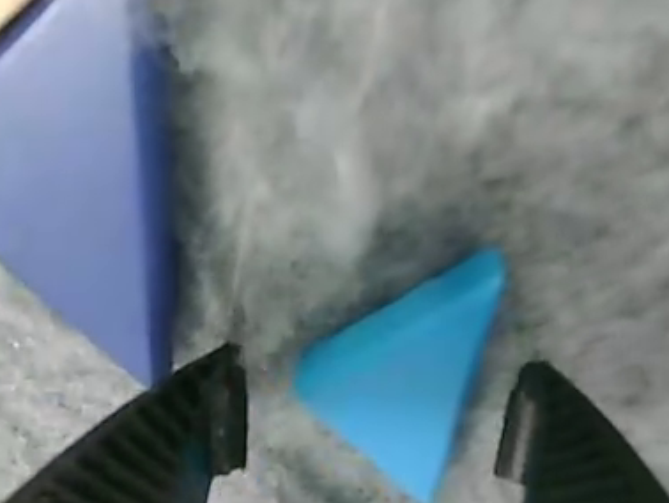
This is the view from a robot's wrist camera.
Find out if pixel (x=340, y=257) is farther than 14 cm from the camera No.
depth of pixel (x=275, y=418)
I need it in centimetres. Roughly 12.8 cm.
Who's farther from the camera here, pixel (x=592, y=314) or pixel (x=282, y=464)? Pixel (x=282, y=464).
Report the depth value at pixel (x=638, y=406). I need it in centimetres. Roughly 11.8 cm.
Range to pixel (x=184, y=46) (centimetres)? Roughly 9.2 cm.
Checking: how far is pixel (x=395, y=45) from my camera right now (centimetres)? Roughly 8.9 cm.
